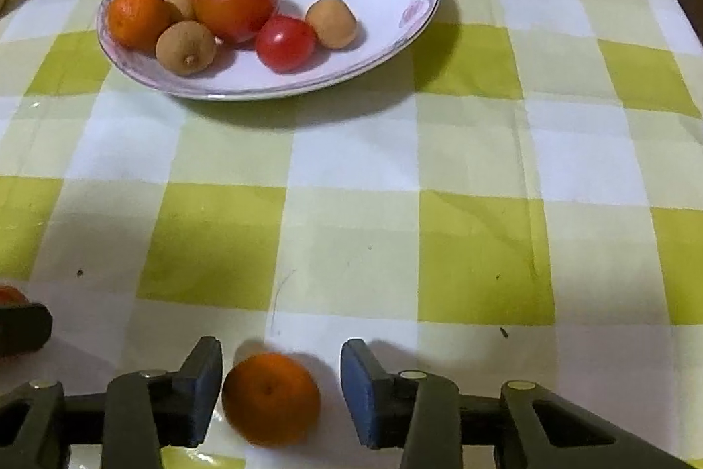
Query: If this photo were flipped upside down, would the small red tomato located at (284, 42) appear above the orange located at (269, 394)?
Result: no
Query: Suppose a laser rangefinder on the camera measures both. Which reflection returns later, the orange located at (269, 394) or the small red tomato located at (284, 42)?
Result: the small red tomato
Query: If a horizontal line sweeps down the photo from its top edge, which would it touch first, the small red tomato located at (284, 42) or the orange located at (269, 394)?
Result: the small red tomato
